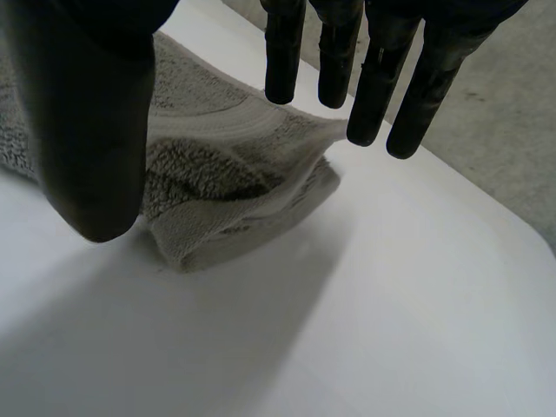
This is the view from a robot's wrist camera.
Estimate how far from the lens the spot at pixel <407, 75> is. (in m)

About 0.568 m from the camera.

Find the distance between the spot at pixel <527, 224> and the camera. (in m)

0.580 m or so.

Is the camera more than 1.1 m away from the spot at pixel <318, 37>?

No.

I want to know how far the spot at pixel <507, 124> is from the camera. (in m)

That's 0.540 m.

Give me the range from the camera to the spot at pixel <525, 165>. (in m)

That's 0.551 m.

